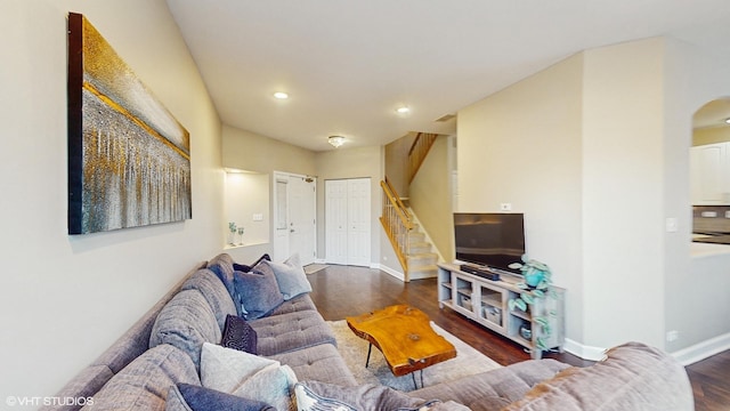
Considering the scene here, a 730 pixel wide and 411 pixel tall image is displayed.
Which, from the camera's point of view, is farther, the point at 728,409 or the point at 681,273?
the point at 681,273

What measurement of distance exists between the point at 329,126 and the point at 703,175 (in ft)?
17.8

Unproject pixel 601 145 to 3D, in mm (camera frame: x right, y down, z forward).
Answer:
(2032, -514, 2545)

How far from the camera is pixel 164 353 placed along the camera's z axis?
3.74 feet

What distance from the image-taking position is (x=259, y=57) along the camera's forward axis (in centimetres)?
269

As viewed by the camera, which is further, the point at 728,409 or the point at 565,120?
the point at 565,120

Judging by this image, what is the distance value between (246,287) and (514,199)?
2884 mm

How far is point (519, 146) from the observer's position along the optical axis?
3.22m

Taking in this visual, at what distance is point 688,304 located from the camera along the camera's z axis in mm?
2549

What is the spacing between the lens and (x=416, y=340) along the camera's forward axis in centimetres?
211

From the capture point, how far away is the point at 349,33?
232cm

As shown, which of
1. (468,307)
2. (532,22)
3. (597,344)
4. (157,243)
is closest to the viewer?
(157,243)

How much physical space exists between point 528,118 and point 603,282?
1.71 m

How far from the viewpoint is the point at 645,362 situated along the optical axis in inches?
34.4

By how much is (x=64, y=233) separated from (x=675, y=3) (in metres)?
3.57

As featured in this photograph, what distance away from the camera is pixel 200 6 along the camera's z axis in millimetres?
2000

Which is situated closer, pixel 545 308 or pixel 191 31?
pixel 191 31

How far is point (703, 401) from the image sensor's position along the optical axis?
80.1 inches

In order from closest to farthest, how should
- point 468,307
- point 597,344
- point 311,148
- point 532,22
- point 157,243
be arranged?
point 157,243, point 532,22, point 597,344, point 468,307, point 311,148

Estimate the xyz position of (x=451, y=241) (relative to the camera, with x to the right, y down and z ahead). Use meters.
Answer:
(1.64, 0.68, 5.64)

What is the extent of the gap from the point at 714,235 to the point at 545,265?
3.16 m

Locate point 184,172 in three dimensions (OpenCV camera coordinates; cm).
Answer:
(-140, -25, 229)

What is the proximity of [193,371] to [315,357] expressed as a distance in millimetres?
817
